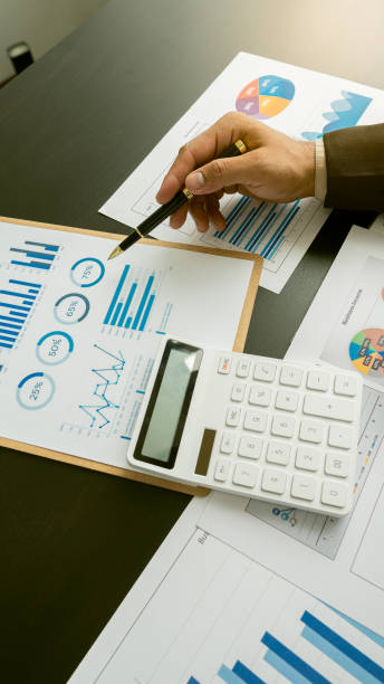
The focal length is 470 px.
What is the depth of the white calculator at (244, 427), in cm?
49.6
